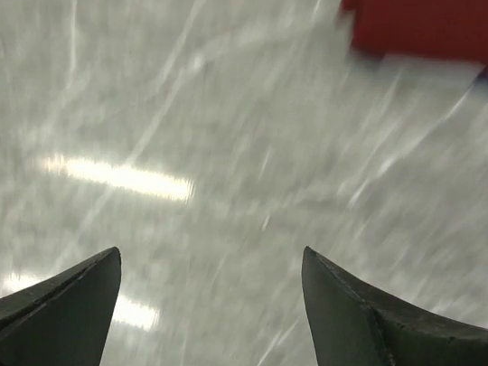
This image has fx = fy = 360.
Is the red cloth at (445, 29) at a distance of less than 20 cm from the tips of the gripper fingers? No.
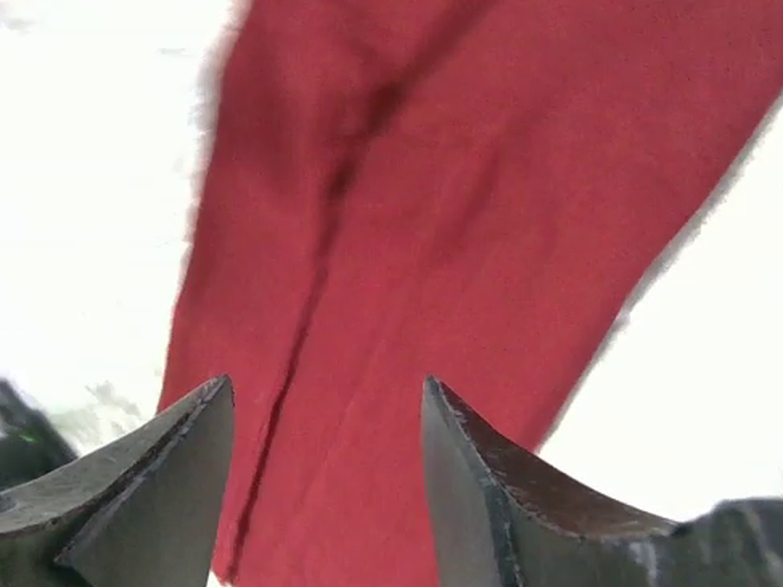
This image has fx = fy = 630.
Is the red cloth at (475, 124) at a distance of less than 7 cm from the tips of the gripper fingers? No.
